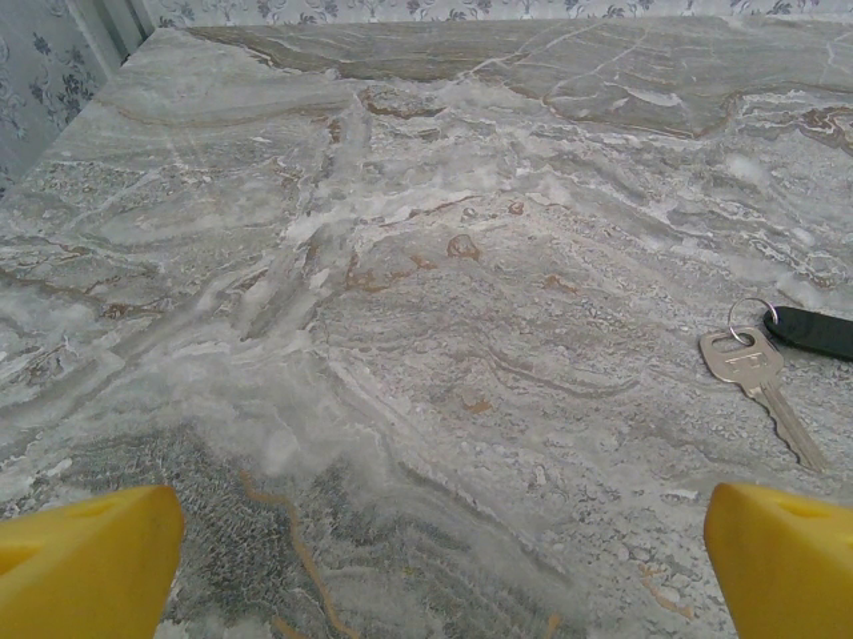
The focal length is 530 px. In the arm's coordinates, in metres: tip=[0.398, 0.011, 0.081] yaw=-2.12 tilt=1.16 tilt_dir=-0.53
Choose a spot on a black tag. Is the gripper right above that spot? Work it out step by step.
Black tag: at (809, 332)
Spot straight below the gripper: (450, 600)
Gap right in the picture ≈ 0.127 m
Gap up in the picture ≈ 0.082 m
Picture right, in the arm's axes = (cos(yaw), sin(yaw)) = (cos(-2.12), sin(-2.12)) = (-0.522, -0.853)
Picture up, in the arm's axes = (-sin(yaw), cos(yaw)) = (0.853, -0.522)
Move = gap right * picture right + gap up * picture up = 0.127 * (-0.522, -0.853) + 0.082 * (0.853, -0.522) = (0.004, -0.151) m
Target = tip + move = (0.398, 0.011) + (0.004, -0.151) = (0.402, -0.140) m
Length of the move = sqrt(0.004^2 + (-0.151)^2) = 0.151 m
Lined up (within 0.02 m)? 0.151 >= 0.02, so no
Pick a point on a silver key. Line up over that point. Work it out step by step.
Silver key: at (753, 366)
Spot straight below the gripper: (450, 600)
Gap right in the picture ≈ 0.105 m
Gap up in the picture ≈ 0.071 m
Picture right, in the arm's axes = (cos(yaw), sin(yaw)) = (cos(-2.12), sin(-2.12)) = (-0.522, -0.853)
Picture up, in the arm's axes = (-sin(yaw), cos(yaw)) = (0.853, -0.522)
Move = gap right * picture right + gap up * picture up = 0.105 * (-0.522, -0.853) + 0.071 * (0.853, -0.522) = (0.006, -0.127) m
Target = tip + move = (0.398, 0.011) + (0.006, -0.127) = (0.404, -0.116) m
Length of the move = sqrt(0.006^2 + (-0.127)^2) = 0.127 m
Lined up before the move (within 0.02 m)? 0.127 >= 0.02, so no
